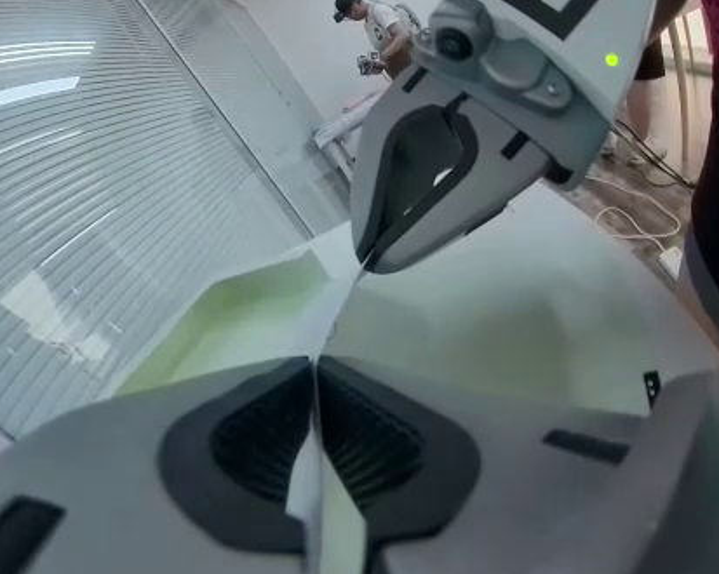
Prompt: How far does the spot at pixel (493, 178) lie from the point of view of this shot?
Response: around 11.3 centimeters

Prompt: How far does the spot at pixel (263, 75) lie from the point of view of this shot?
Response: around 129.5 centimeters

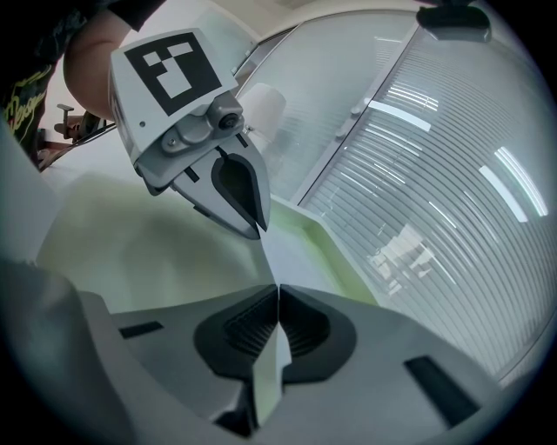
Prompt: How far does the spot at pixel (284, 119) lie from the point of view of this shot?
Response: around 48.5 centimeters

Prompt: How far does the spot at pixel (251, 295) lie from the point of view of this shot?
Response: around 8.2 centimeters

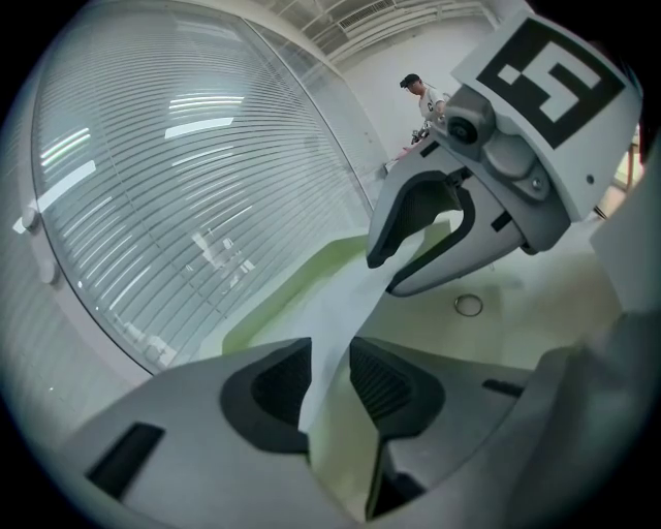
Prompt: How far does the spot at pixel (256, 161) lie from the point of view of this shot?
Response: around 34.6 centimeters

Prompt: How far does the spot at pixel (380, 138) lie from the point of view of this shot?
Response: around 197.4 centimeters

